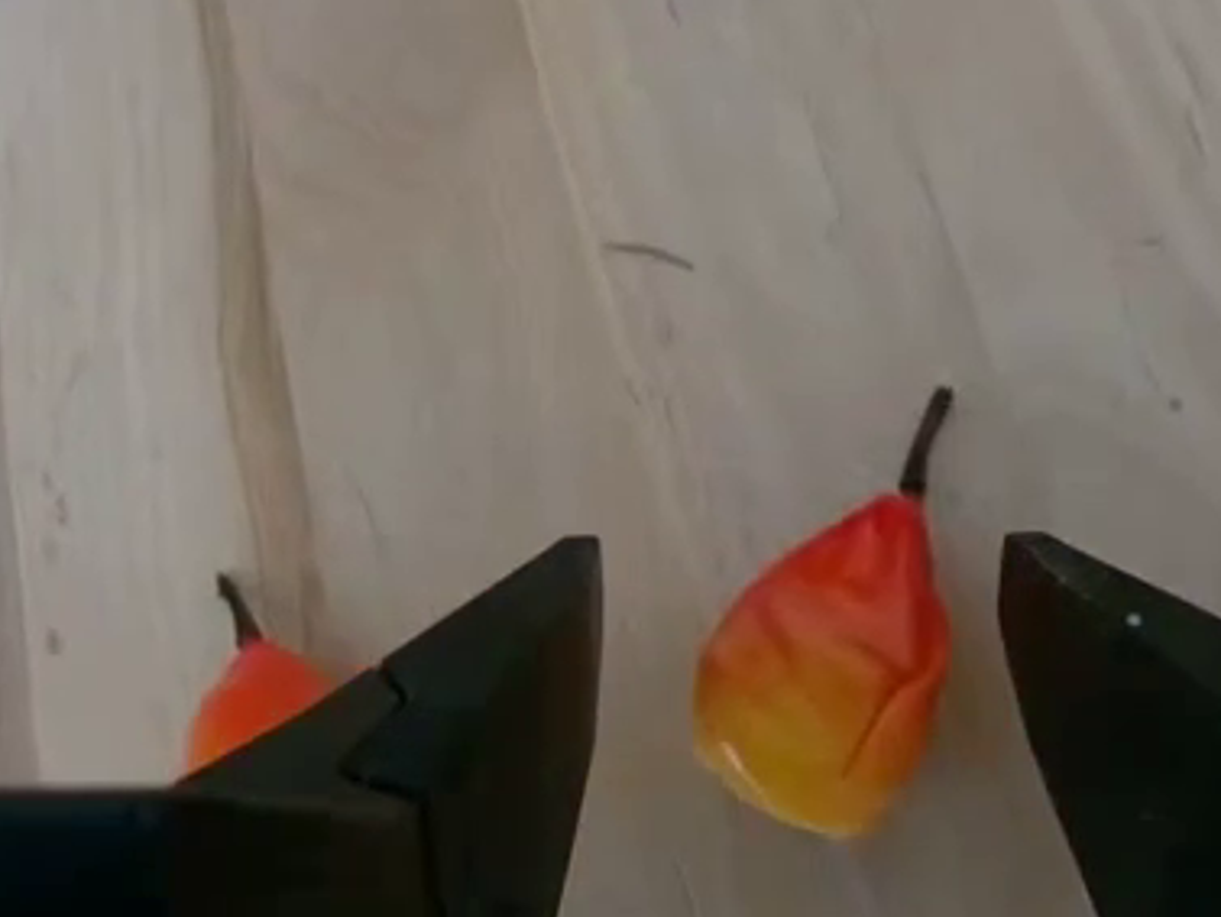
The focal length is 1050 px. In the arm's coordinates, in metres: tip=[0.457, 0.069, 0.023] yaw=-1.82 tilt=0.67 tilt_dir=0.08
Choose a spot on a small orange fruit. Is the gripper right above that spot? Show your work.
Small orange fruit: pixel (824, 662)
Going straight down, the gripper lands at: (799, 572)
Offset right in the image: about 0.003 m
Offset up in the image: about -0.009 m
Image right, in the arm's axes = (cos(yaw), sin(yaw)) = (cos(-1.82), sin(-1.82)) = (-0.247, -0.969)
Image up, in the arm's axes = (-sin(yaw), cos(yaw)) = (0.969, -0.247)
Move = offset right * image right + offset up * image up = 0.003 * (-0.247, -0.969) + (-0.009) * (0.969, -0.247) = (-0.009, -0.001) m
New position = tip + move = (0.457, 0.069) + (-0.009, -0.001) = (0.448, 0.068) m
Length of the move = sqrt((-0.009)^2 + (-0.001)^2) = 0.009 m
Lined up (within 0.02 m)? 0.009 < 0.02, so yes
